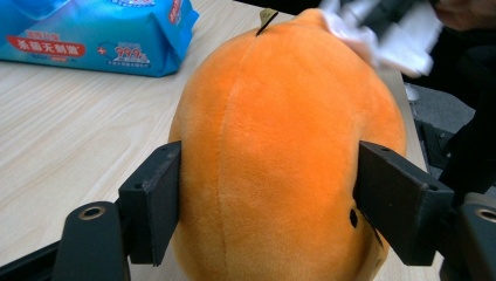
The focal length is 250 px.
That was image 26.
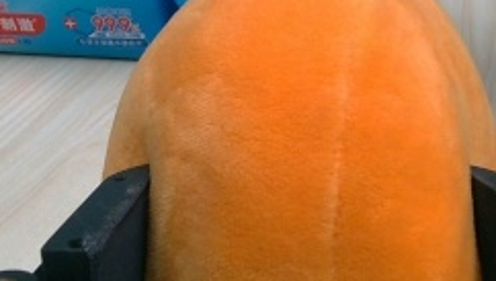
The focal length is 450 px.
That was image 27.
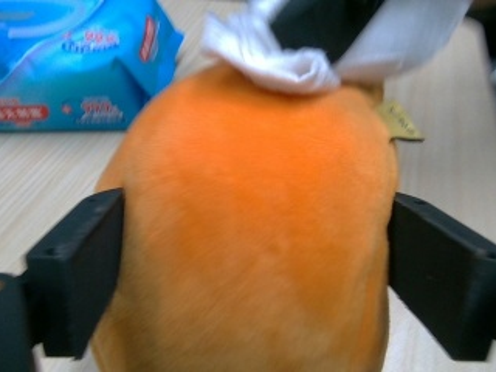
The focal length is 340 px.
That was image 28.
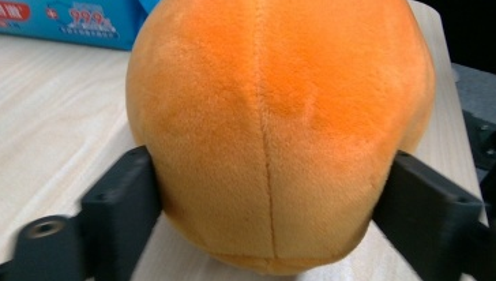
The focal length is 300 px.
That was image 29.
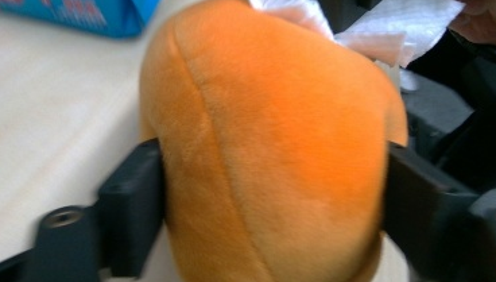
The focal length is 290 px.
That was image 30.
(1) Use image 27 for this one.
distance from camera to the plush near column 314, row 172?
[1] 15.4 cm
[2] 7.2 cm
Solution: 2
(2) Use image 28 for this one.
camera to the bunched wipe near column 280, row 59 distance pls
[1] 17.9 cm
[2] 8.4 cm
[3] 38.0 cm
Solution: 2
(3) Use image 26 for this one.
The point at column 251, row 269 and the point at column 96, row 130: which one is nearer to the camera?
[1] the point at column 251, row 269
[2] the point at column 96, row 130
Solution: 1
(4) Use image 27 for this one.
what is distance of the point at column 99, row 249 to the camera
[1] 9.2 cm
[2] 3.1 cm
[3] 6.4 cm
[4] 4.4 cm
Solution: 3
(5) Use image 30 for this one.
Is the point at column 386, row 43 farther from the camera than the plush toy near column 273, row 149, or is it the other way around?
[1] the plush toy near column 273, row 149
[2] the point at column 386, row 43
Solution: 2
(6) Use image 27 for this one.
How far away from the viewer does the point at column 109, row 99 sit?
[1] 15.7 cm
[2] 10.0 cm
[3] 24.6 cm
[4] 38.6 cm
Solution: 3
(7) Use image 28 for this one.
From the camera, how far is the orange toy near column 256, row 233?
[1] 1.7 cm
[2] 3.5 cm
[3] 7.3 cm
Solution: 3
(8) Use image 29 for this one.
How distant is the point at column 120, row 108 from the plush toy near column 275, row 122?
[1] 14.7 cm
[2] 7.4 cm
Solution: 1
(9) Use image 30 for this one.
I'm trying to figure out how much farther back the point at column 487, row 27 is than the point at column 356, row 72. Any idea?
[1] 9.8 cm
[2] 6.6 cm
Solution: 1
